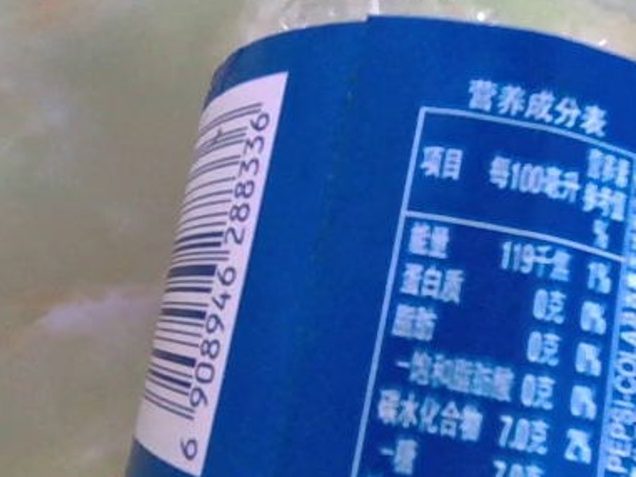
Operator: Is the gap between the camera and the spot at pixel (x=448, y=67) smaller than 0.026 m? True or false?
Robot: false
Operator: How far back from the spot at pixel (x=316, y=249) is the spot at pixel (x=132, y=215) along the optical axis? [m]
Robot: 0.052 m
Operator: Can you tell how far the spot at pixel (x=157, y=474) is from the camera? [m]
Robot: 0.067 m
Operator: What depth would a depth sensor at the camera report for the spot at pixel (x=167, y=74)? [m]
Robot: 0.119 m
Operator: the camera and the spot at pixel (x=216, y=422) more than 0.03 m apart? True or false?
Robot: true
Operator: Tell me the distance from the viewpoint to the spot at pixel (x=272, y=322). [m]
Robot: 0.062 m
